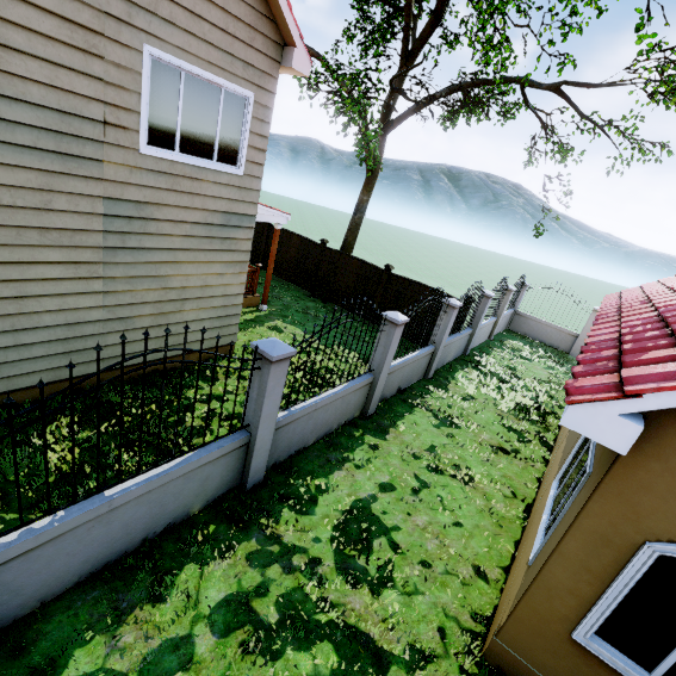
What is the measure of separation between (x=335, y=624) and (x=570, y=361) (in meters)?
15.7

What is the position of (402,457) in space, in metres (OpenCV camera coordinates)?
(1.26, 2.33, 7.33)

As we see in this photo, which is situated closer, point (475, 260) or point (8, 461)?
point (8, 461)

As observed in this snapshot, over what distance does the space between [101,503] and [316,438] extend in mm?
3819

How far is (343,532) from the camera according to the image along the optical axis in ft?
17.7

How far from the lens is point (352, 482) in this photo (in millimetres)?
6374

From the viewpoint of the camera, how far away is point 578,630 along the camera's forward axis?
3521 mm

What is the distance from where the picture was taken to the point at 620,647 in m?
3.40

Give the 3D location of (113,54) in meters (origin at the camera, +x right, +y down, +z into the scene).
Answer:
(-2.97, -3.76, 5.26)

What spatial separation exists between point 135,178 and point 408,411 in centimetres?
704

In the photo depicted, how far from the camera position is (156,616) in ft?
12.7

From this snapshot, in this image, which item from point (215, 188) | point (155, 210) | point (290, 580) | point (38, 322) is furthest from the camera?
point (215, 188)

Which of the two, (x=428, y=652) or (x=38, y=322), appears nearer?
(x=428, y=652)

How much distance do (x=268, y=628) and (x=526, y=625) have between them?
273cm

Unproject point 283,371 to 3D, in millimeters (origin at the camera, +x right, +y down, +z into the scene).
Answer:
(-728, 458, 5122)

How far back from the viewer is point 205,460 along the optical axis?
4.80 meters

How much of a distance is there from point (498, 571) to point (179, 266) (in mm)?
7381

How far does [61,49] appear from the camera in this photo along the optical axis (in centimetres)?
486

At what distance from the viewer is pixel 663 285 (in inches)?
342

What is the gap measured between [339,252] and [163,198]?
8.76m

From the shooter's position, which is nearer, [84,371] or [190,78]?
[190,78]

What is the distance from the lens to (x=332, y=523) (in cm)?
549

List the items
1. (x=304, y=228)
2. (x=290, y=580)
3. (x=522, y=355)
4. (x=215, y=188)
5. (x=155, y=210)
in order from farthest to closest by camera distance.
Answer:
(x=304, y=228) → (x=522, y=355) → (x=215, y=188) → (x=155, y=210) → (x=290, y=580)
